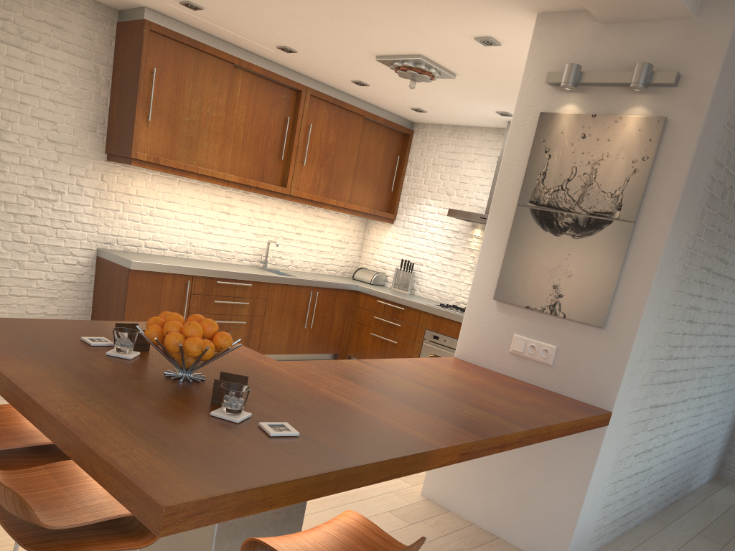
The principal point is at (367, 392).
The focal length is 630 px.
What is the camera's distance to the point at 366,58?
4.91 metres

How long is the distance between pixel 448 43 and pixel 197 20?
6.78ft

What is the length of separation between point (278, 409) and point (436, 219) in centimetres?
549

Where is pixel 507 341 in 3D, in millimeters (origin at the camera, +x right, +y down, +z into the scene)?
(789, -288, 3535)

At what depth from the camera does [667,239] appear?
116 inches

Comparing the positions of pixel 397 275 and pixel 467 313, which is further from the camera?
pixel 397 275

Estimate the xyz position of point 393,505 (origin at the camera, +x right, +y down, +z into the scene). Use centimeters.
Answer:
(16, 68, 377)

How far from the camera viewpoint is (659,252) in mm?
2972

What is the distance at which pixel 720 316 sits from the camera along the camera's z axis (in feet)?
13.4

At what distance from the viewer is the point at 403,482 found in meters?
4.15

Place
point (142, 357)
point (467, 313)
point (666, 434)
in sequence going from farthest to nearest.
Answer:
point (666, 434), point (467, 313), point (142, 357)

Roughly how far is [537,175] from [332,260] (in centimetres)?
448

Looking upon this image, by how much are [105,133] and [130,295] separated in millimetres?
1380

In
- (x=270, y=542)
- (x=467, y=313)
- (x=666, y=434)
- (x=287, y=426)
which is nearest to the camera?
(x=270, y=542)

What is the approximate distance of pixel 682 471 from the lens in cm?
475

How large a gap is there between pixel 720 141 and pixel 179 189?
14.9 ft

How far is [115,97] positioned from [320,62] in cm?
172

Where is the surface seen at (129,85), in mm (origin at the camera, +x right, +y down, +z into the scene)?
(-1886, -2429, 4960)

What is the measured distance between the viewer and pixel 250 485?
4.90ft

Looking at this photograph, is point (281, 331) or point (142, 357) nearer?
point (142, 357)

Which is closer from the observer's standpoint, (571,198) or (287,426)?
(287,426)

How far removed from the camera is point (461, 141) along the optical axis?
6.82 metres

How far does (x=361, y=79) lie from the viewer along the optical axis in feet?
18.5
